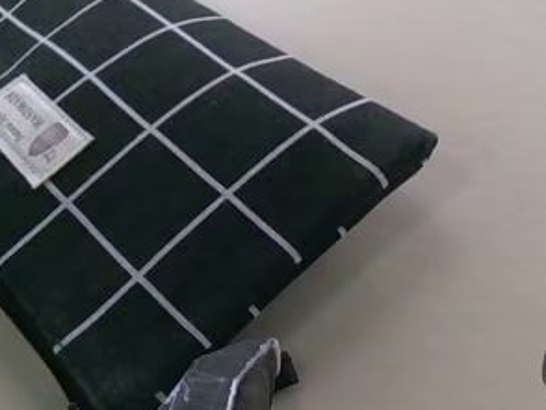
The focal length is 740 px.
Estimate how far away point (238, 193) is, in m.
0.22
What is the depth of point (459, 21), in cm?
26.0
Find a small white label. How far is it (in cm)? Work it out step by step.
Location: (28, 128)
Opposite edges: (2, 153), (55, 104)
Span in pixels = √((55 − 2)² + (153 − 104)²) = 72 px
Real span ≈ 2.5 cm
Depth = focal length × real span / span in pixels = 740 × 2.5 / 72 = 25.7 cm
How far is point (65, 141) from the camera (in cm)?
24.7
